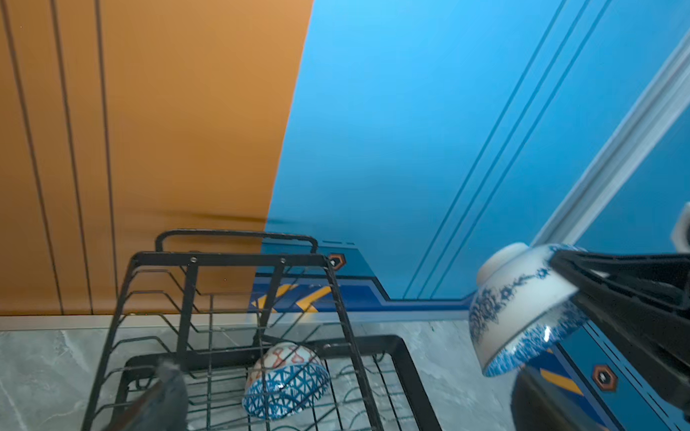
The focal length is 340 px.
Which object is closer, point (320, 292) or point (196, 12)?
point (196, 12)

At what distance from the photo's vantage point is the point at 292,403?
45.2 cm

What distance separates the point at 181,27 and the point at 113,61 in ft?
0.26

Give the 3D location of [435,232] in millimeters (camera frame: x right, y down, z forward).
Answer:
(174, 29, 643)

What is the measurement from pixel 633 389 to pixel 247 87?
762 millimetres

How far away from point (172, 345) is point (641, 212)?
0.81 metres

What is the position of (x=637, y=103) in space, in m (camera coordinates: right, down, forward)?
(0.509, -0.183, 0.562)

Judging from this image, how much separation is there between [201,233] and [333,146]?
213 millimetres

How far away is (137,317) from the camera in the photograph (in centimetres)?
55.8

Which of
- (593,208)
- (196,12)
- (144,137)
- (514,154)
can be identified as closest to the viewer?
(196,12)

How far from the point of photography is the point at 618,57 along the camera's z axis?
501 mm

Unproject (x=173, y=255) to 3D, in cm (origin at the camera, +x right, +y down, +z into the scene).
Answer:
(-17.7, 3.8, 35.4)

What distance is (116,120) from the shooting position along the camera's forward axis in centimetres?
39.0

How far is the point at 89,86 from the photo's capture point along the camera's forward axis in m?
0.36

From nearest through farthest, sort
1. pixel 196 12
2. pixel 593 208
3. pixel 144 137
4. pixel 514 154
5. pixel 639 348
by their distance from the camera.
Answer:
pixel 639 348
pixel 196 12
pixel 144 137
pixel 514 154
pixel 593 208

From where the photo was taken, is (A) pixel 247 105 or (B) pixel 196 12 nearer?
(B) pixel 196 12

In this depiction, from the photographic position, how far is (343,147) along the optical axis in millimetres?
483

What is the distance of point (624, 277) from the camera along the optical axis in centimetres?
19.6

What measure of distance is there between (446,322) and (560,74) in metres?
0.51

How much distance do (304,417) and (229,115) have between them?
1.337ft

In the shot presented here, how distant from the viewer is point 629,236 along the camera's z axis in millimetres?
596

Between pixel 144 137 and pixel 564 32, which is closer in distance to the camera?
pixel 144 137

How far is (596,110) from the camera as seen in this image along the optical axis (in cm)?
55.5
